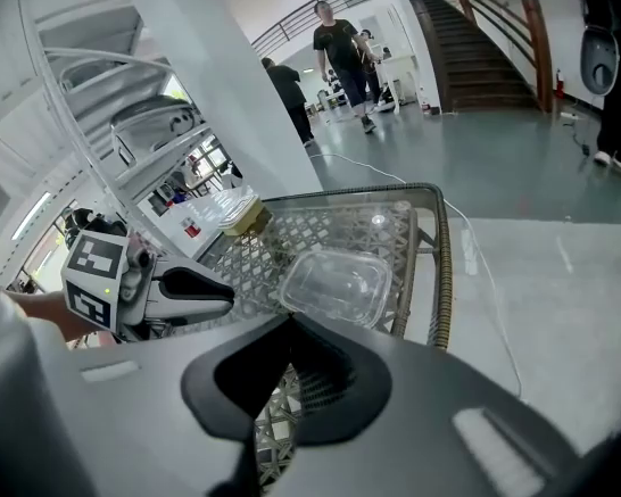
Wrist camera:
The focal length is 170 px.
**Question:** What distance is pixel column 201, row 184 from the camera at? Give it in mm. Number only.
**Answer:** 1848

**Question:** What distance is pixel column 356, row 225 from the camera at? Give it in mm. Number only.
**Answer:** 356

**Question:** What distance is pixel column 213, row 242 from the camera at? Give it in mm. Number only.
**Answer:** 555

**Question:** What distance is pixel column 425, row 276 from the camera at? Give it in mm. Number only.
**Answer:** 230

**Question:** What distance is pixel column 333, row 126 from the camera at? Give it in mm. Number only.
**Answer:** 2553

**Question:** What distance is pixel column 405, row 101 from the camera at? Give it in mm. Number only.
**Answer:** 2122

